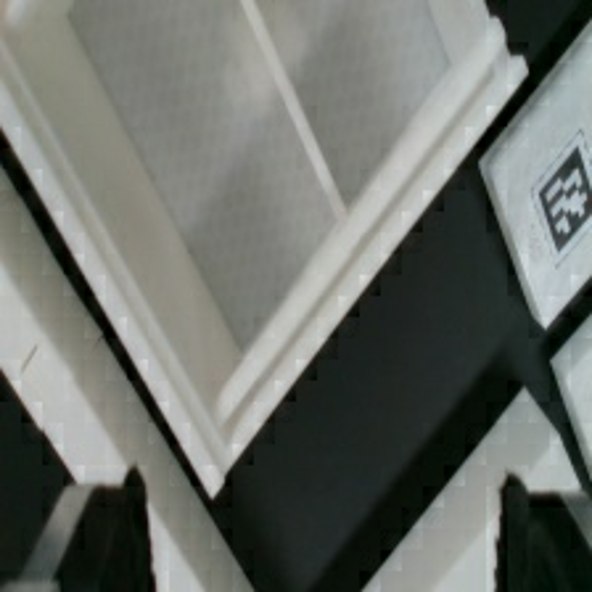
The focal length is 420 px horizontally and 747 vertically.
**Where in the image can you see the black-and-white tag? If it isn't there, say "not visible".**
(564,202)

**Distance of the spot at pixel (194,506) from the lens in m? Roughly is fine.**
0.22 meters

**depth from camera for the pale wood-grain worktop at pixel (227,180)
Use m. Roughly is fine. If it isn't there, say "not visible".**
not visible

